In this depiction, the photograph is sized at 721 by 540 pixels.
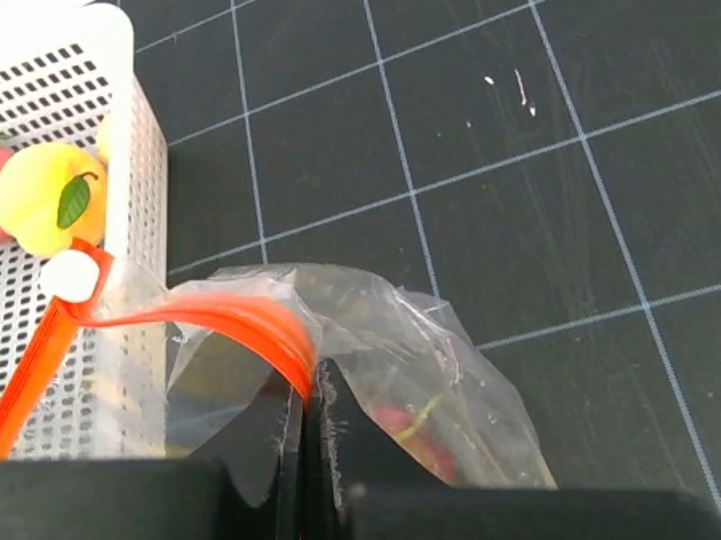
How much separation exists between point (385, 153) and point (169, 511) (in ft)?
1.298

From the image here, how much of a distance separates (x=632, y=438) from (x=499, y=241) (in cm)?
12.7

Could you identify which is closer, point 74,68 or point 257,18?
point 74,68

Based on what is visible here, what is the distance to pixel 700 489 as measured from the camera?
29.8 centimetres

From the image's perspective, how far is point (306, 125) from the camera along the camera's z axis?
17.48 inches

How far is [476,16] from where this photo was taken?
435 mm

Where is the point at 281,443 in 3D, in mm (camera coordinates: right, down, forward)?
(-12, 26, 91)

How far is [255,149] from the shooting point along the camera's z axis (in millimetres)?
450

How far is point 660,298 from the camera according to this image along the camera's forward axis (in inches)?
13.17

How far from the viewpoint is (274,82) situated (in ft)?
1.534

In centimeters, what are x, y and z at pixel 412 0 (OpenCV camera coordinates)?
(3.6, -19.0, 45.6)

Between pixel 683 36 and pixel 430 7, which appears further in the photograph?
pixel 430 7

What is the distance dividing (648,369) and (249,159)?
0.288m

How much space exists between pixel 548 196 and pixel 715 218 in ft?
0.279

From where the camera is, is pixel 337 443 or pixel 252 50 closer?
pixel 337 443

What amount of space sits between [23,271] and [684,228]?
452mm

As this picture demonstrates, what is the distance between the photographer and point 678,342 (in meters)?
0.325

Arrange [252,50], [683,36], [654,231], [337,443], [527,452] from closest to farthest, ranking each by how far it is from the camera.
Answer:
1. [337,443]
2. [527,452]
3. [654,231]
4. [683,36]
5. [252,50]

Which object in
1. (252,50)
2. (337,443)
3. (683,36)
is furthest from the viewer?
(252,50)

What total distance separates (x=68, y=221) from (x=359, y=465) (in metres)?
0.361

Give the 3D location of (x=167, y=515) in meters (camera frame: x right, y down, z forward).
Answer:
(-0.010, 0.013, 0.032)

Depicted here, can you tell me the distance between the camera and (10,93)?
1.466 ft

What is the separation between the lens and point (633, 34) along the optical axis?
0.395m
